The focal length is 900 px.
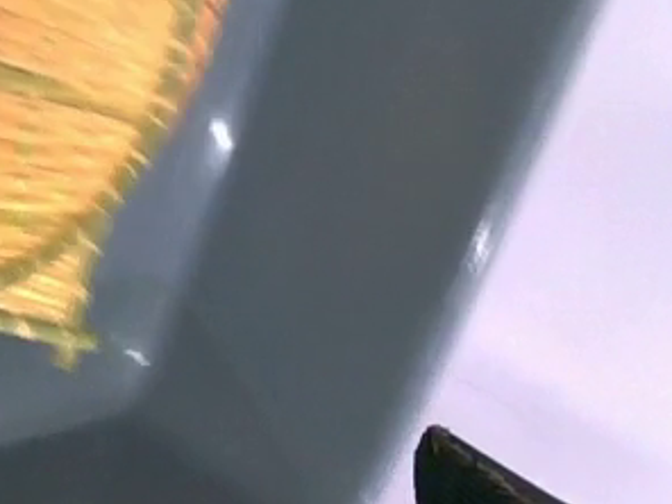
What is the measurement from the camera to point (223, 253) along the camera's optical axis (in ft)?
1.498

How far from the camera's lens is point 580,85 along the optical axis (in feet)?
2.458

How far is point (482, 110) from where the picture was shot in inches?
16.29

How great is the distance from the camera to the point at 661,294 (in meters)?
0.722

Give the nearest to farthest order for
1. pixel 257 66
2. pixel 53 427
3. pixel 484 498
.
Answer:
pixel 484 498 → pixel 53 427 → pixel 257 66

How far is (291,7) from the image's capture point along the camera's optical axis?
0.436 meters

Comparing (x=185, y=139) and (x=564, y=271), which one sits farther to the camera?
(x=564, y=271)

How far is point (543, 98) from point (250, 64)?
0.135 metres

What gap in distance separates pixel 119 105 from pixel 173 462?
0.188m

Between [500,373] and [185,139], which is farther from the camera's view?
[500,373]

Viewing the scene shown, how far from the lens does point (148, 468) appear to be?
1.371 ft

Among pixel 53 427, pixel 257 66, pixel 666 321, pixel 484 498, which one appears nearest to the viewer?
pixel 484 498

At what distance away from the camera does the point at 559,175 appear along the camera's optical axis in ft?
2.474

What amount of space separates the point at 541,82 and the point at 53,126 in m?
0.210

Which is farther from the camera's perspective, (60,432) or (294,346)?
(294,346)

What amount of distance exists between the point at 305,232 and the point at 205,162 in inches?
2.39

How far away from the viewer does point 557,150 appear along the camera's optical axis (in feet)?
2.479

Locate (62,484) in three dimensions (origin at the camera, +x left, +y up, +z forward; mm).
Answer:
(119, -101, 370)

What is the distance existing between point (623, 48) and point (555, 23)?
1.179 feet

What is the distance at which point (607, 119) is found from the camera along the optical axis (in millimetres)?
740

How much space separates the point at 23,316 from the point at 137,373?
0.401 ft

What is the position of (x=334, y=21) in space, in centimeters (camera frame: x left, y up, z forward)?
(0.2, 10.7, 43.2)

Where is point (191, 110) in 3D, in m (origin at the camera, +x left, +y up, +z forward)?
(0.068, 0.066, 0.421)
